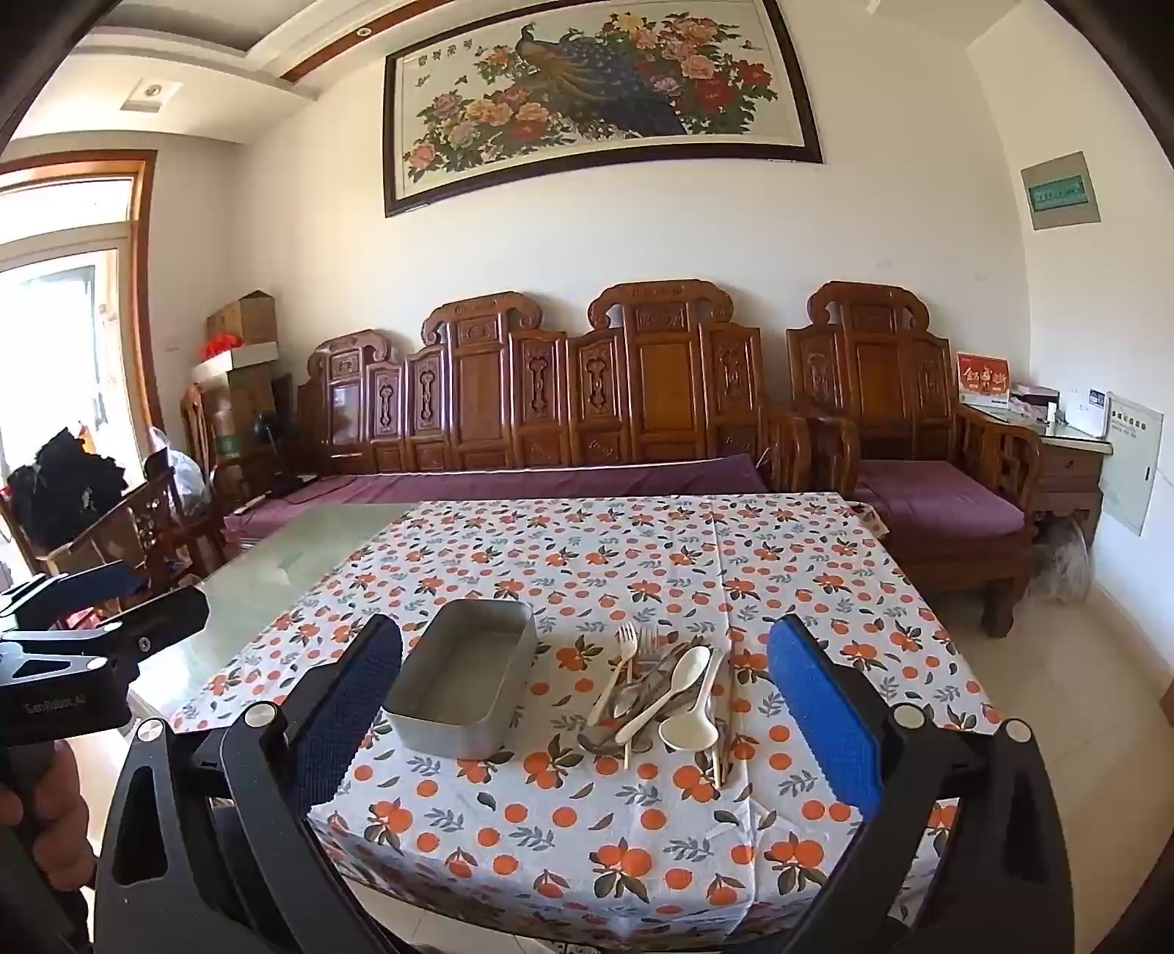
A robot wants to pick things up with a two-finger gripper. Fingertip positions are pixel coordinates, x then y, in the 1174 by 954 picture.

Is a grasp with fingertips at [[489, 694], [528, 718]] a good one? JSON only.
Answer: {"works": true}

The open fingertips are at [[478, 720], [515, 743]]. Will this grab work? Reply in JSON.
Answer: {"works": true}

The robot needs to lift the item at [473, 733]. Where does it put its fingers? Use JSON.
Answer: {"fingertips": [[485, 701], [528, 720]]}

